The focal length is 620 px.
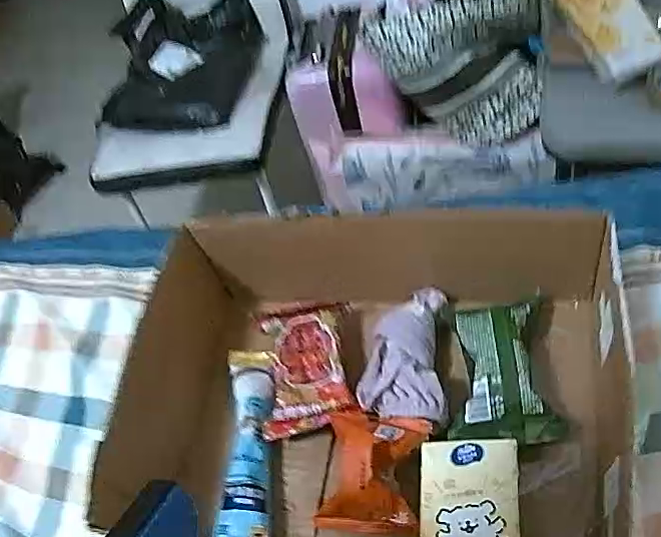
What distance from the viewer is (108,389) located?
532 millimetres

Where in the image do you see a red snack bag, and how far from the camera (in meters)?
(305, 376), 0.457 meters

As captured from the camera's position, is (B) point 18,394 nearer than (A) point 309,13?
Yes

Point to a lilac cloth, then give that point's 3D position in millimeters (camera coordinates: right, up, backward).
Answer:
(406, 366), at (52, -67, -424)

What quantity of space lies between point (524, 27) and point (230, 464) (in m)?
1.048

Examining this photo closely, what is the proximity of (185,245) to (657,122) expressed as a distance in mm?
860

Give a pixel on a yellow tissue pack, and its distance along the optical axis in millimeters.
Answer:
(471, 506), 350 millimeters

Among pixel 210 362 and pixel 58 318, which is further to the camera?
pixel 58 318

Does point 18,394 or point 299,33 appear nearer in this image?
point 18,394

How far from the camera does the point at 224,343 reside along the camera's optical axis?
1.721 feet

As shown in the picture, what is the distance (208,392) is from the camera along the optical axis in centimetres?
49.7

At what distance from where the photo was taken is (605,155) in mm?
979

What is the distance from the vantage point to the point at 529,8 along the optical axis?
1.132 metres

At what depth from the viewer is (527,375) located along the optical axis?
1.284ft

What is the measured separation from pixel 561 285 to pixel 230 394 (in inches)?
10.92

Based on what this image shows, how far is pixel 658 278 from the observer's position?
443 millimetres

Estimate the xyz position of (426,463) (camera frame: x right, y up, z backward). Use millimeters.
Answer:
(58, -123, -375)

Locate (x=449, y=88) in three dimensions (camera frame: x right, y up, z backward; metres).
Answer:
(0.208, 0.331, -1.091)

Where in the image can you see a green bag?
(501, 371)

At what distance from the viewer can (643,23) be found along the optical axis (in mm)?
964

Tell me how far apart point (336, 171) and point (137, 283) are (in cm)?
69.4

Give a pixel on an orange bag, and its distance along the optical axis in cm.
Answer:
(371, 466), 38.6 cm

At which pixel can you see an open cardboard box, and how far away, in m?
[155, 391], 0.434 m
